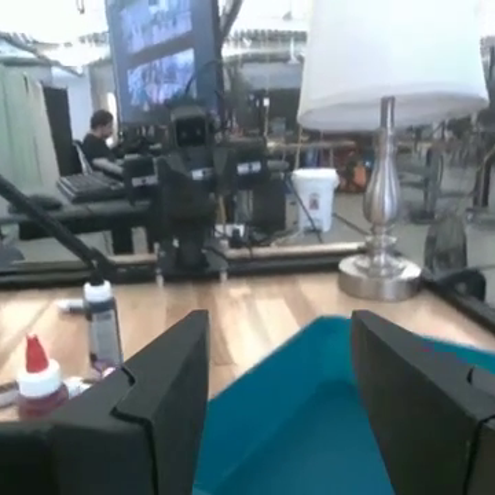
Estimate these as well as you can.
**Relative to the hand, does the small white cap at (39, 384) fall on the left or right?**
It's left for the small white cap at (39, 384).

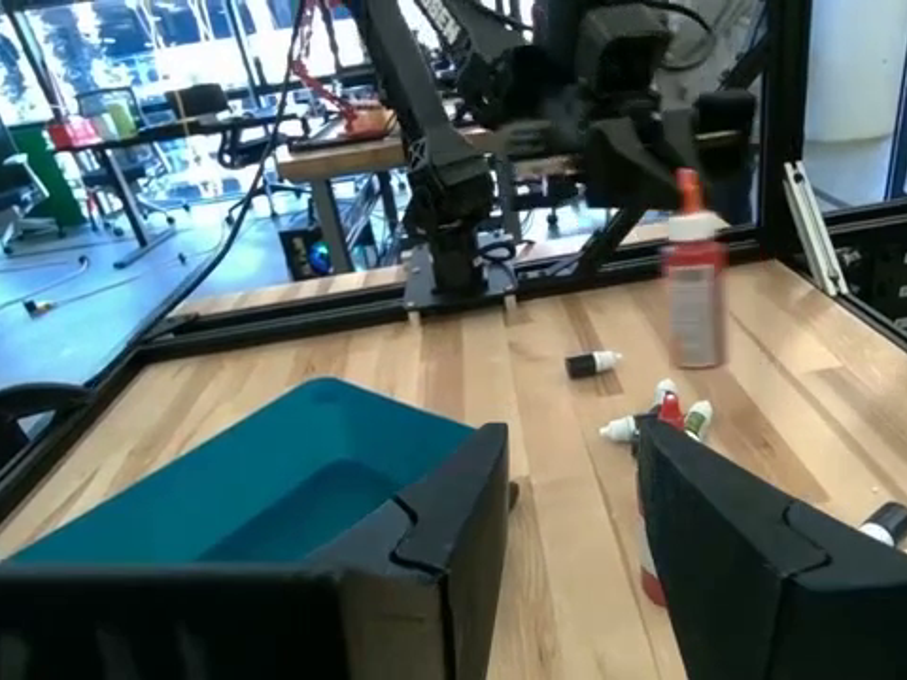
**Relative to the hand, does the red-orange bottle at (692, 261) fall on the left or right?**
It's right for the red-orange bottle at (692, 261).

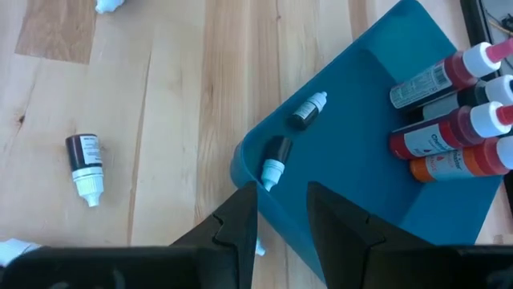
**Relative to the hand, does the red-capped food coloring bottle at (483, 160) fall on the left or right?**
It's right for the red-capped food coloring bottle at (483, 160).

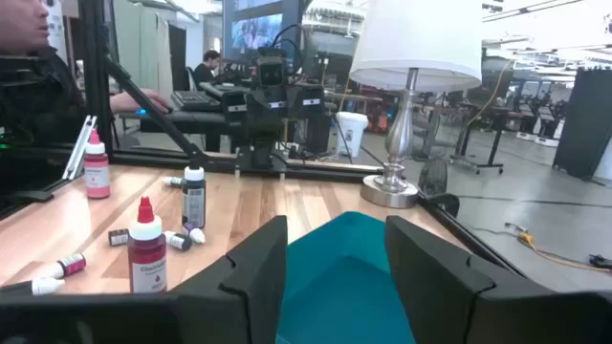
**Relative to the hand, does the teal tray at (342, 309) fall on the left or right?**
It's right for the teal tray at (342, 309).

